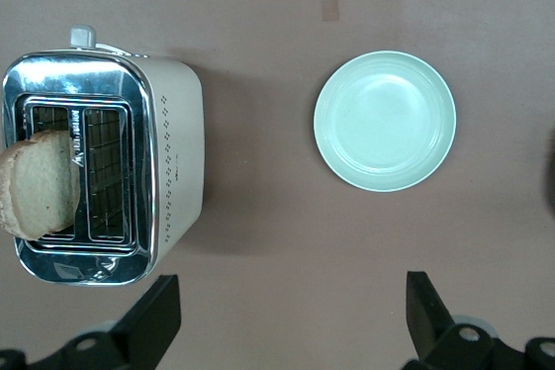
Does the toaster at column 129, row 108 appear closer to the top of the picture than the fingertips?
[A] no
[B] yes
B
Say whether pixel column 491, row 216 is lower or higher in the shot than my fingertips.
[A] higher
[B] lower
A
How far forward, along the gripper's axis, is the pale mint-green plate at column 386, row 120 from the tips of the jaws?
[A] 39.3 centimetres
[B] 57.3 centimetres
A
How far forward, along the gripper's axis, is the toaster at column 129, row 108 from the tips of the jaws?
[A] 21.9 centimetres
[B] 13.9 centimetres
A
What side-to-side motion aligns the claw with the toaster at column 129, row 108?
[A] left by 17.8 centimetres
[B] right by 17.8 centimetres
A
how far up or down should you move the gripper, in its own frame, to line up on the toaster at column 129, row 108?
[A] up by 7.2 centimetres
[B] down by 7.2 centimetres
A
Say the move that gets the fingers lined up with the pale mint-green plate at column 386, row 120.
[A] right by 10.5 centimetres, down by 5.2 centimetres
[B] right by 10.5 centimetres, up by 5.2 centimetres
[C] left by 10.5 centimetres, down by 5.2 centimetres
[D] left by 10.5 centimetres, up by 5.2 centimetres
B
